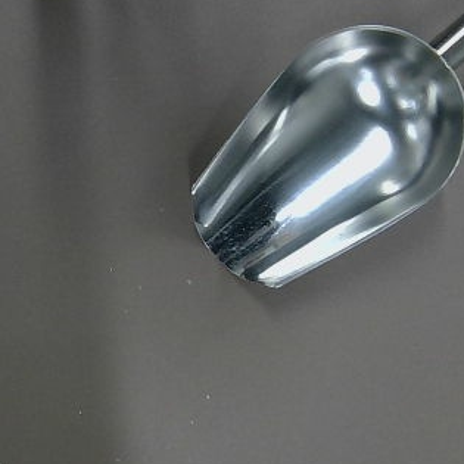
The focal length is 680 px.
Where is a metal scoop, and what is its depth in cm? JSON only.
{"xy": [352, 140], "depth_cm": 35.4}
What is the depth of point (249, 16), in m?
0.383
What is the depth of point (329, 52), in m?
0.350
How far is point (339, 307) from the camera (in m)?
0.373
